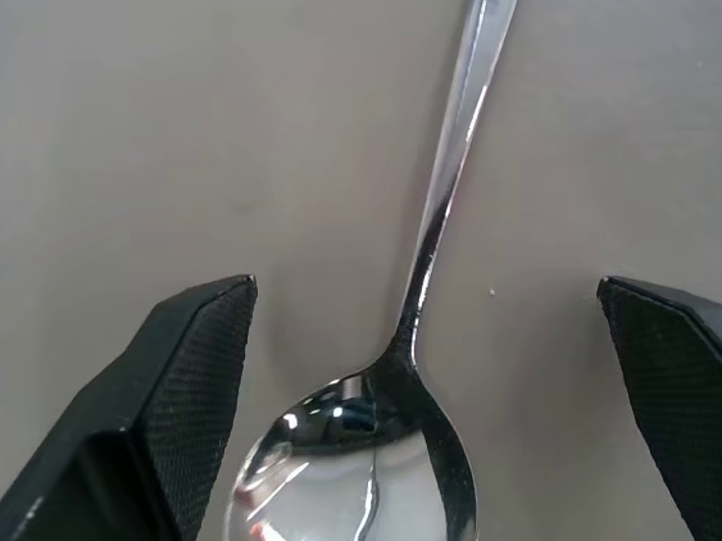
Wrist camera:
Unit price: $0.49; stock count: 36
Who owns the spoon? Can't tell from the photo
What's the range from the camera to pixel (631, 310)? 0.086 m
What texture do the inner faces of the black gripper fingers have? They have a fine, ridged, grid-like texture.
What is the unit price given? $0.49
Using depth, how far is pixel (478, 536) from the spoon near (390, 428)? 0.027 m
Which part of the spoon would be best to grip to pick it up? The narrow handle
